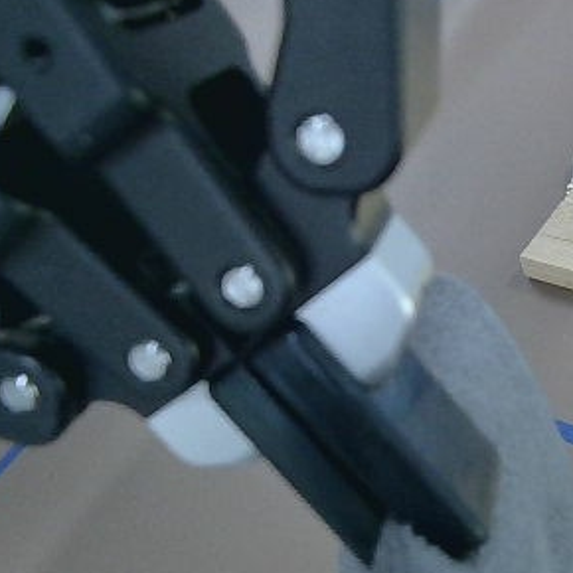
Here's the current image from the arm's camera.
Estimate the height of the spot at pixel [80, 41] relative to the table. roughly 33.5 cm
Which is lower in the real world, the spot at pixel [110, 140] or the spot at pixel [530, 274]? the spot at pixel [530, 274]
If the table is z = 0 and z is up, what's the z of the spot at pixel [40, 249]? roughly 31.6 cm
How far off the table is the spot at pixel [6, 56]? roughly 33.6 cm
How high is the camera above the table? roughly 37.0 cm
